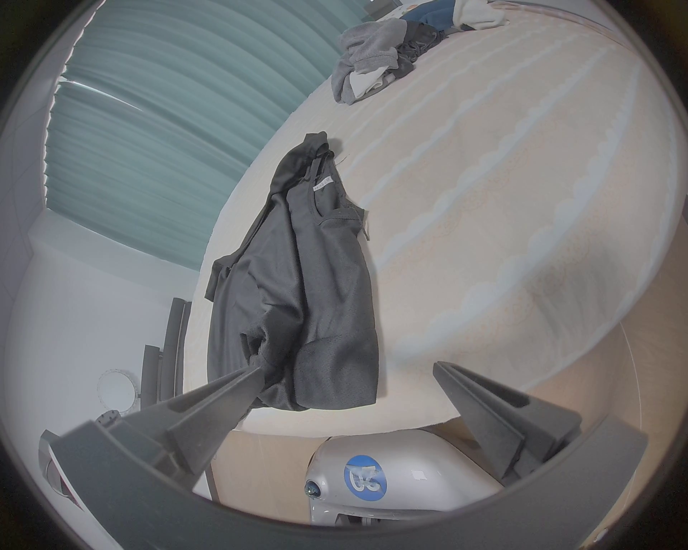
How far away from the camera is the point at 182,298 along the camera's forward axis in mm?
1860

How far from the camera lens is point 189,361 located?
597 millimetres

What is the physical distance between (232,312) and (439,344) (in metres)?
0.389

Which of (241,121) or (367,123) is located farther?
(241,121)

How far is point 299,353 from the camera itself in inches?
6.95

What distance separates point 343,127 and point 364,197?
0.743ft

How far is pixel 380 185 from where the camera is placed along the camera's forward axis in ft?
0.608

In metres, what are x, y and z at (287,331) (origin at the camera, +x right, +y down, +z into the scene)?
(-0.054, 0.054, 0.170)

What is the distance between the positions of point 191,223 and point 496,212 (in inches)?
94.27

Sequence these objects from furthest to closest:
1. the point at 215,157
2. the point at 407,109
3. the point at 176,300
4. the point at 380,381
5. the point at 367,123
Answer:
the point at 176,300, the point at 215,157, the point at 367,123, the point at 407,109, the point at 380,381

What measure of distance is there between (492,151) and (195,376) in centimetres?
86.7

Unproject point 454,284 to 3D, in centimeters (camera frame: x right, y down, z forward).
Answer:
(7.3, 0.6, 11.1)

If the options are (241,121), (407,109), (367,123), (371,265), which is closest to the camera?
(371,265)

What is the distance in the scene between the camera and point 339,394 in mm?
132

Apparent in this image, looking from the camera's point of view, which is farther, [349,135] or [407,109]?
[349,135]

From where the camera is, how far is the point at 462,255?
0.112 metres

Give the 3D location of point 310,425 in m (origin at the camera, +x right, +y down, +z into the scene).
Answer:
(-0.034, 0.151, 0.154)

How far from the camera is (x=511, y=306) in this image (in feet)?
0.277

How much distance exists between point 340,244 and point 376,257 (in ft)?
0.137

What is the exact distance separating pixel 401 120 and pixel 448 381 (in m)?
0.288

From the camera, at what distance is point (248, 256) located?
38.1 cm

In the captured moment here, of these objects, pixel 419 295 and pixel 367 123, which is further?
pixel 367 123

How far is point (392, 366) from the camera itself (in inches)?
4.78
